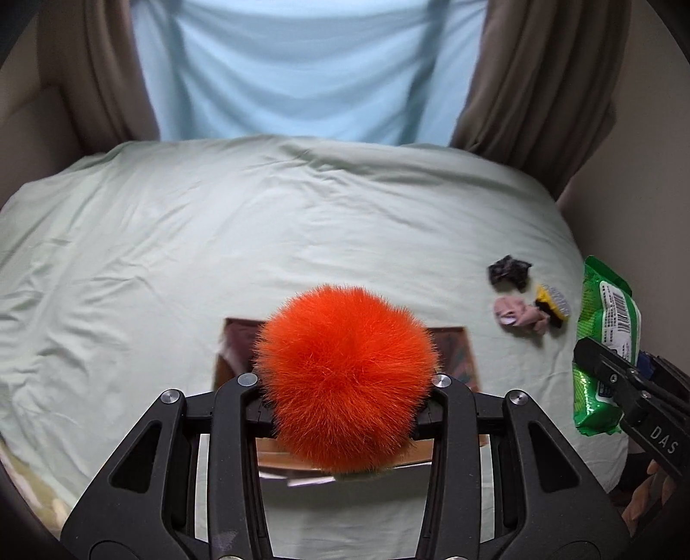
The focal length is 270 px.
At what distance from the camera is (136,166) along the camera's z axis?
25.61 inches

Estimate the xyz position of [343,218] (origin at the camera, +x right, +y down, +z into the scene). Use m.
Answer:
(0.000, -0.108, 0.585)

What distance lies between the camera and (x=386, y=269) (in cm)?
51.7

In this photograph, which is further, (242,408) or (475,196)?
(475,196)

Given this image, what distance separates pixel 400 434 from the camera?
0.208 ft

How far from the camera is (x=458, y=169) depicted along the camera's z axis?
69.8cm

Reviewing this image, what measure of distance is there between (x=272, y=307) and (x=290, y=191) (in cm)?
31.1

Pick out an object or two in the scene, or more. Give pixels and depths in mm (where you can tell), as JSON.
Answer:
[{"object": "crumpled black cloth", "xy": [509, 271], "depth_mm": 502}, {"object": "pale green bedsheet", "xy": [215, 241], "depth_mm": 508}, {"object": "bed", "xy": [172, 241], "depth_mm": 493}, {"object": "open brown cardboard box", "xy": [453, 349]}]

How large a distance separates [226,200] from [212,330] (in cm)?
33.1

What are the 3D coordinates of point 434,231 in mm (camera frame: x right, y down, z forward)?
(214, -83, 598)

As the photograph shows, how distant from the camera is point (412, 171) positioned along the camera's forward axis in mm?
678

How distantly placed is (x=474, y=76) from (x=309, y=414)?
3.084 ft

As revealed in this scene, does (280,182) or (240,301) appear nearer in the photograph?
(240,301)

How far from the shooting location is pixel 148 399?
0.299m

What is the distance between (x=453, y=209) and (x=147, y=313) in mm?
740

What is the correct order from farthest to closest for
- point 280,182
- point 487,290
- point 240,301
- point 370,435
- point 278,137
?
point 278,137
point 280,182
point 487,290
point 240,301
point 370,435

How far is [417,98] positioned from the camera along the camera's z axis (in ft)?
2.527

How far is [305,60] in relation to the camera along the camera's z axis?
0.662 meters
